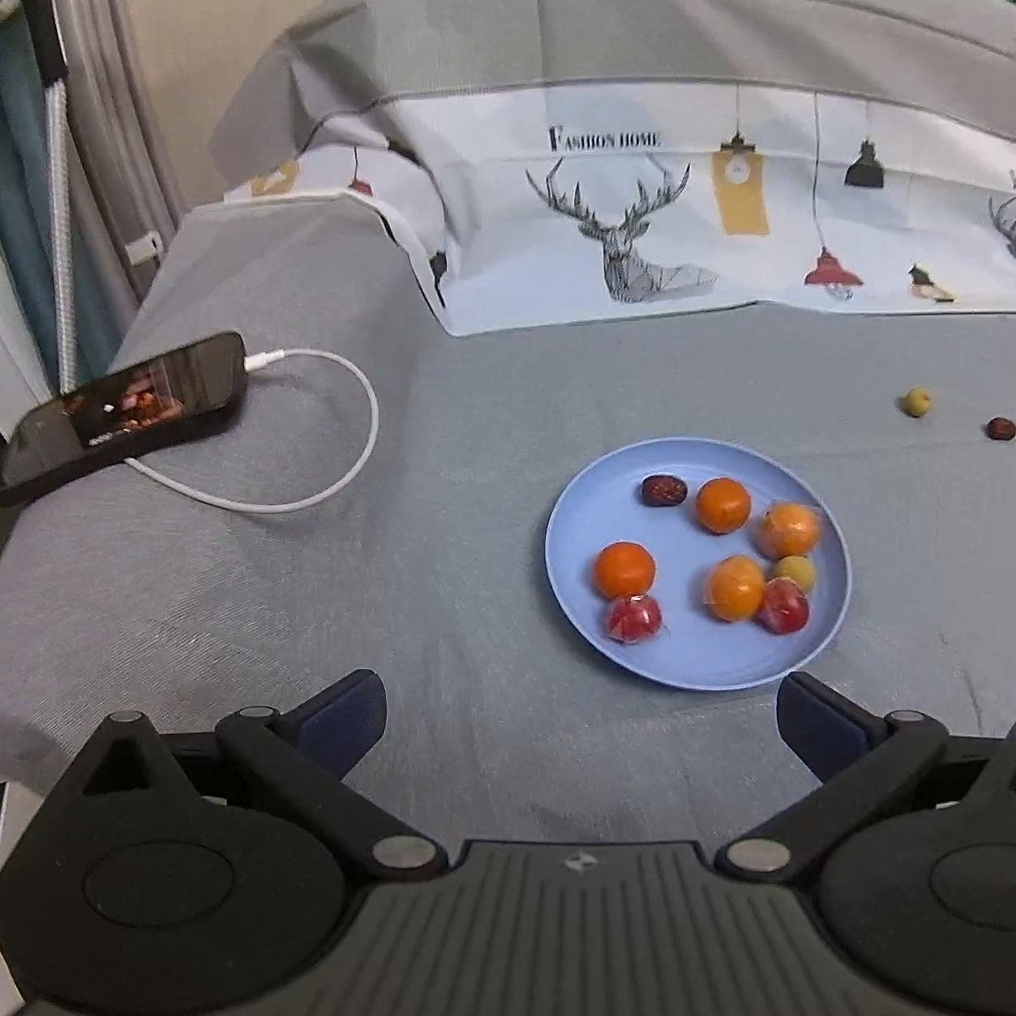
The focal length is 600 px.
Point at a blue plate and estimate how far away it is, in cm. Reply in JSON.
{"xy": [580, 550], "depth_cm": 39.7}
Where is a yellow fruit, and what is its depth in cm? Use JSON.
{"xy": [918, 401], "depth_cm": 49.1}
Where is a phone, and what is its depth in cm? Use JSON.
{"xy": [122, 412], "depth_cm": 24.4}
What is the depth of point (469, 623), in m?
0.363
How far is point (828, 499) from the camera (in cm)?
43.7
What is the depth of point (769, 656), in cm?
35.2
